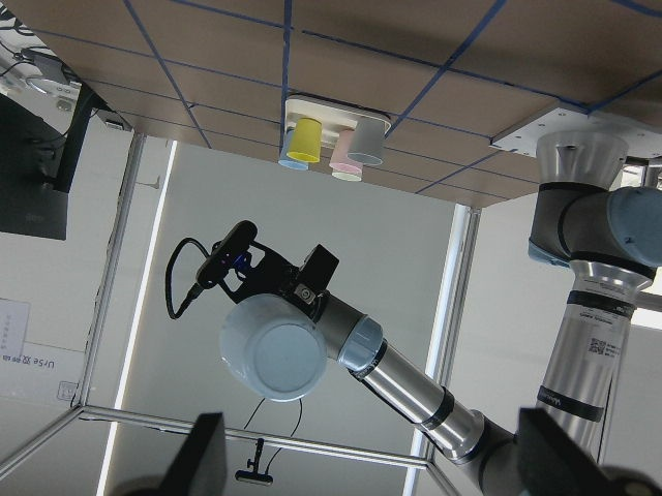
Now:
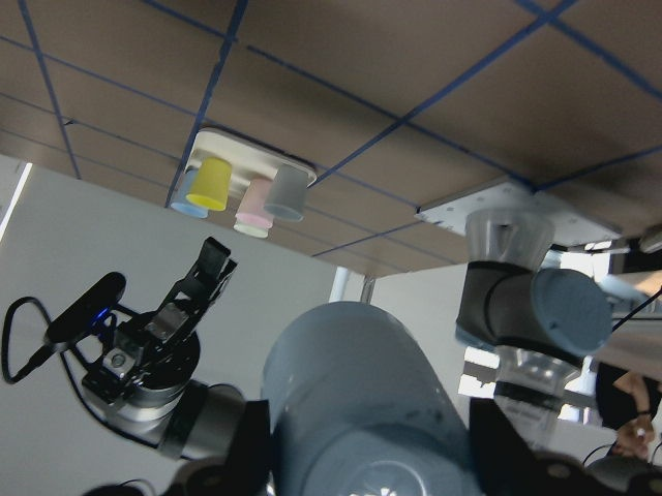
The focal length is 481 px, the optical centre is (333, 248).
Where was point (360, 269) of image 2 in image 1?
[464, 201]
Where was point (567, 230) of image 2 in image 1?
[639, 144]
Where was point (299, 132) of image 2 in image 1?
[365, 89]
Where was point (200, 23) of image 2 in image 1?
[263, 20]
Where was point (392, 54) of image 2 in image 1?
[414, 17]
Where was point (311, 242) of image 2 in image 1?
[410, 180]
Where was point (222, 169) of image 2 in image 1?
[313, 127]
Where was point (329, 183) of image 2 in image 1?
[404, 127]
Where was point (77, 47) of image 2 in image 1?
[184, 50]
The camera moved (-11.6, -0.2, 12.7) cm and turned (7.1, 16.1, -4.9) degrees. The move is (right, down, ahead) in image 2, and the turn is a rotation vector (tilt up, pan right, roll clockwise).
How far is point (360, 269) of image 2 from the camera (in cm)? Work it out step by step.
Same point in image 1: (464, 201)
Lens distortion: small
With the camera's turn undone = (464, 201) rotated by (-7.1, -16.1, 4.9) degrees = (326, 267)
Disparity in x = 326 - 360 = -34 px
Pixels from centre = 326 - 333 = -7 px
Depth = (focal length × move right - pixels from centre × move ahead) / disparity = (481 × (-11.6) - (-7) × 12.7) / (-34) = (-5579.6 - (-88.9)) / (-34) = -5490.7 / (-34) = 161.5 cm
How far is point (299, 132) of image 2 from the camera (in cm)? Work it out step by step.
Same point in image 1: (365, 89)
Lens distortion: small
With the camera's turn undone = (365, 89) rotated by (-7.1, -16.1, 4.9) degrees = (240, 148)
Disparity in x = 240 - 299 = -59 px
Pixels from centre = 240 - 333 = -93 px
Depth = (focal length × move right - pixels from centre × move ahead) / disparity = (481 × (-11.6) - (-93) × 12.7) / (-59) = (-5579.6 - (-1181.1)) / (-59) = -4398.5 / (-59) = 74.6 cm
